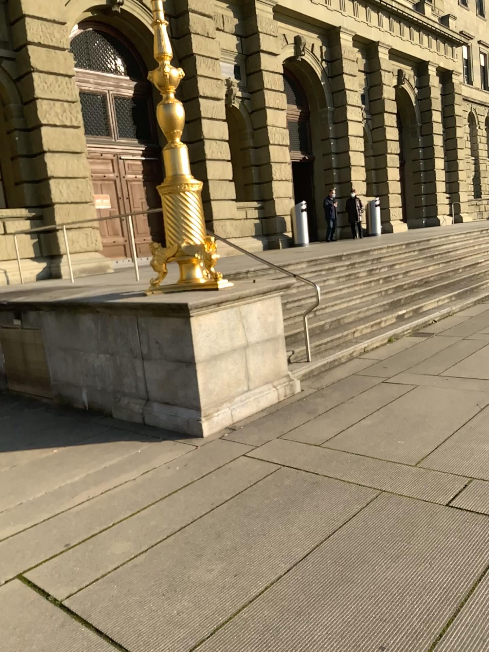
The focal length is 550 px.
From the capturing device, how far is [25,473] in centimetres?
394

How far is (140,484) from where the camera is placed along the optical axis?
365 centimetres

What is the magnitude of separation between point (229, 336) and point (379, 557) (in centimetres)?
267

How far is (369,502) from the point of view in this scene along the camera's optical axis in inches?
121

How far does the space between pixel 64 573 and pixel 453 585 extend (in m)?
1.81

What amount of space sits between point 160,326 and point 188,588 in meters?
2.60

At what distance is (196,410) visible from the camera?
15.2ft

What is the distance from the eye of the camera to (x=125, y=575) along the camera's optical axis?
8.60ft

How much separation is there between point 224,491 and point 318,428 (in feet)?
3.95

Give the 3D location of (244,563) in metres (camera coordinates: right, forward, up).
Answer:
(0.01, 2.61, -1.17)

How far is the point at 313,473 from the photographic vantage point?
3.52 m

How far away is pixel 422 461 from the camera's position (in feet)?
11.5

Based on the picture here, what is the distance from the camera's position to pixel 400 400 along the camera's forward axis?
470 centimetres

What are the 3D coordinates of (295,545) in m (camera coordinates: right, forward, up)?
(0.26, 2.71, -1.12)

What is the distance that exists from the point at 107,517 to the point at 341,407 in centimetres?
228

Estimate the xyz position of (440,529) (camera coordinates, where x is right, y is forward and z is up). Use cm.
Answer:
(97, 270, -104)

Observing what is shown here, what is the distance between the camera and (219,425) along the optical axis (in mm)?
4793
